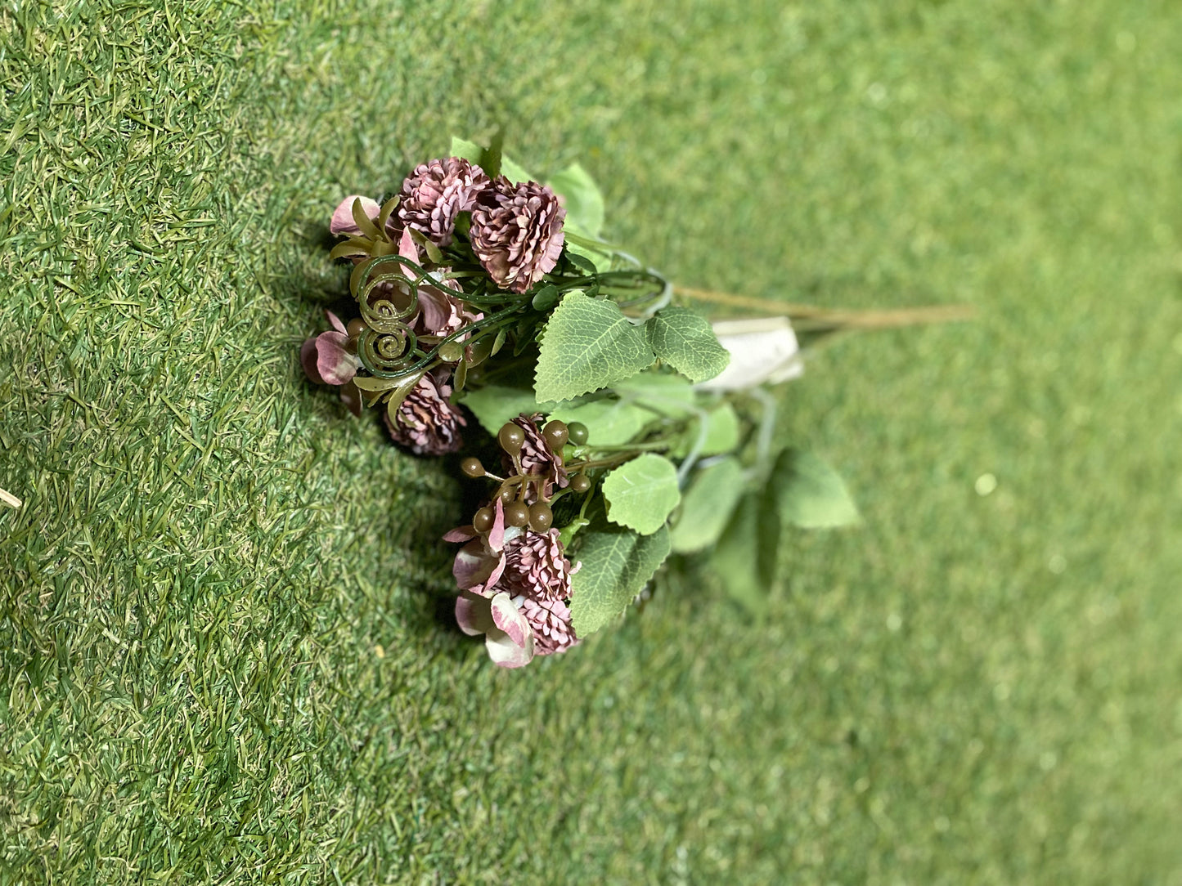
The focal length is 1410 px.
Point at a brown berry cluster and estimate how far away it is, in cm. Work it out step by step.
Position in the image: (530, 472)
Endpoints: (485, 532), (563, 422)
Apparent size = sqrt((563 - 485)^2 + (532 - 422)^2) = 135 px
Physical size ≈ 4.1 cm
Distance from the camera = focal length * physical size / apparent size = 1410 * 4.1 / 135 = 42.8 cm
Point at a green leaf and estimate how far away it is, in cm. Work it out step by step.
Position in the image: (748, 553)
Endpoints: (743, 606), (754, 493)
Apparent size = sqrt((754 - 743)^2 + (606 - 493)^2) = 114 px
Physical size ≈ 4.4 cm
Distance from the camera = focal length * physical size / apparent size = 1410 * 4.4 / 114 = 54.4 cm
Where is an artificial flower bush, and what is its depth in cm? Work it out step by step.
Position in the image: (565, 400)
Endpoints: (361, 196), (749, 598)
Apparent size = sqrt((749 - 361)^2 + (598 - 196)^2) = 559 px
Physical size ≈ 17.4 cm
Distance from the camera = focal length * physical size / apparent size = 1410 * 17.4 / 559 = 43.9 cm
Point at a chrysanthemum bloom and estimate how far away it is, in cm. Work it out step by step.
Position in the image: (514, 588)
Endpoints: (494, 502), (539, 655)
Apparent size = sqrt((539 - 494)^2 + (655 - 502)^2) = 159 px
Physical size ≈ 4.9 cm
Distance from the camera = focal length * physical size / apparent size = 1410 * 4.9 / 159 = 43.5 cm
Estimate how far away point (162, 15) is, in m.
0.456
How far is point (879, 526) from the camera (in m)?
0.628
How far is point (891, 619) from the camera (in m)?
0.624
